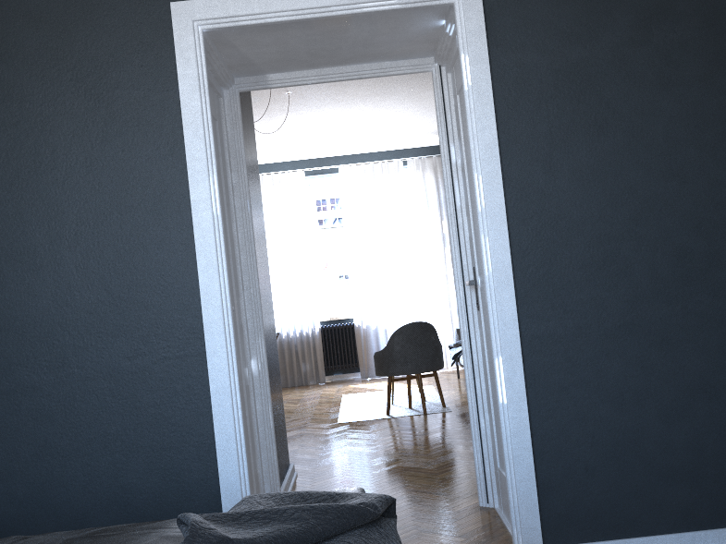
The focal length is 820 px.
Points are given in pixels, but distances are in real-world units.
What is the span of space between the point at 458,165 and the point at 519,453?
1.51m

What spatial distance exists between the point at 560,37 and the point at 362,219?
749 centimetres

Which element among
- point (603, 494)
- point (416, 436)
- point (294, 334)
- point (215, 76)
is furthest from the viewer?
point (294, 334)

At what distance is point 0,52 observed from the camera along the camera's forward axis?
313 centimetres

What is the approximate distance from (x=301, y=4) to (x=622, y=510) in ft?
7.42

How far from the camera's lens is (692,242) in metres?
3.11

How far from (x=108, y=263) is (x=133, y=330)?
0.89 feet

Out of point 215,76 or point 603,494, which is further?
point 215,76

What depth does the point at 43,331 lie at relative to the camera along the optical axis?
3.10 metres

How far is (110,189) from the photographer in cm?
311

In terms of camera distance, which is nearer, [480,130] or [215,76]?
[480,130]

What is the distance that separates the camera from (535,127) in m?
3.12

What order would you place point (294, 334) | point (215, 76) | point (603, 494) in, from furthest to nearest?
point (294, 334) > point (215, 76) > point (603, 494)

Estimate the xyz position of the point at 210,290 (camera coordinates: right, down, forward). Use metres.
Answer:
(-0.57, 0.07, 3.07)

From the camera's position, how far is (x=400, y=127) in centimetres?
968

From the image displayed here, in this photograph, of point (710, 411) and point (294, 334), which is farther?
point (294, 334)

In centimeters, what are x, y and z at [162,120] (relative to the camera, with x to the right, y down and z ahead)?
(-76, -58, 312)

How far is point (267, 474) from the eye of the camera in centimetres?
399

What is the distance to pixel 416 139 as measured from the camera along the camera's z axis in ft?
34.5

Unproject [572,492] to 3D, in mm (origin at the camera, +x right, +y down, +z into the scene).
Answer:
(791, 833, 3086)

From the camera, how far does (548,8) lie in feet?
10.3

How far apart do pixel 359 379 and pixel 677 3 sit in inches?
315

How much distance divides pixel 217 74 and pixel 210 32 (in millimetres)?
408
